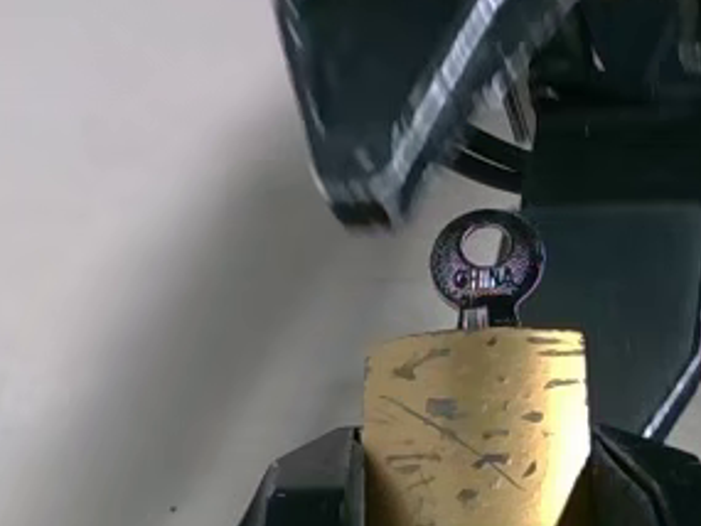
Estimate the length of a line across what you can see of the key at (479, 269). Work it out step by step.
Actual span ≈ 1.2 cm
Endpoints: (431, 269), (542, 269)
Apparent span = 542 - 431 = 111 px
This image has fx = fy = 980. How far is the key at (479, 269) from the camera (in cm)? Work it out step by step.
Distance from the camera = focal length × actual span / apparent span = 980 × 1.2 / 111 = 10.6 cm
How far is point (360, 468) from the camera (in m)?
0.092
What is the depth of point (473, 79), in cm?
6.9
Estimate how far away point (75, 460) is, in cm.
20.8
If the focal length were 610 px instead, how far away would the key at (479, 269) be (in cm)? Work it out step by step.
Distance from the camera = focal length × actual span / apparent span = 610 × 1.2 / 111 = 6.6 cm
